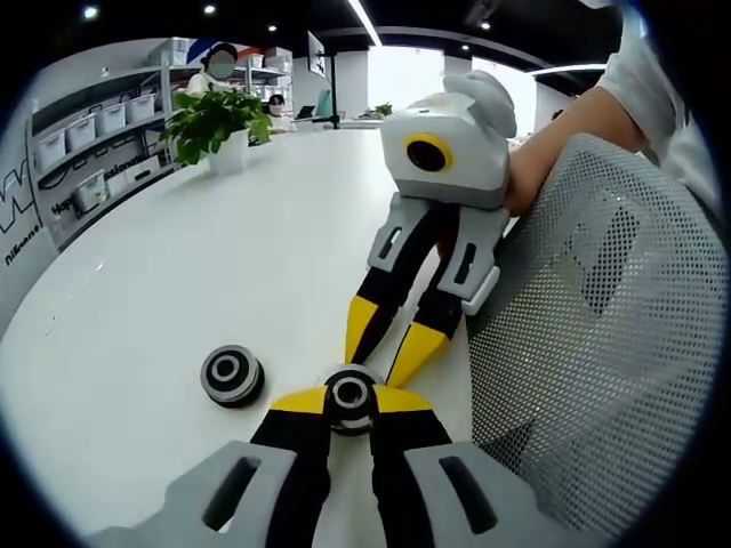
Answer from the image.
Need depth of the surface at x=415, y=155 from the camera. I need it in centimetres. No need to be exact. approx. 12 cm
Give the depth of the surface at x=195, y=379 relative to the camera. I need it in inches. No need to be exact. approx. 5 in
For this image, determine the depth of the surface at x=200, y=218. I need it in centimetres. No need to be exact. approx. 35 cm
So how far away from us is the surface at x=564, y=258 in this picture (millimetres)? approx. 132 mm
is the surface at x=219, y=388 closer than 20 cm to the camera yep
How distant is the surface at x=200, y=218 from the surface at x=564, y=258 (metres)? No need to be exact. approx. 0.50 m
